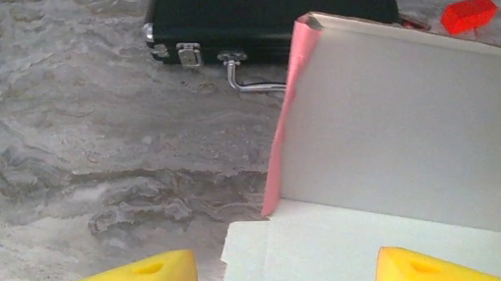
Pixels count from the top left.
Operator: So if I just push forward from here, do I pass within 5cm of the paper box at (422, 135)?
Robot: No
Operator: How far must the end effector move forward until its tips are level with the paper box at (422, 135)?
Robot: 0.161m
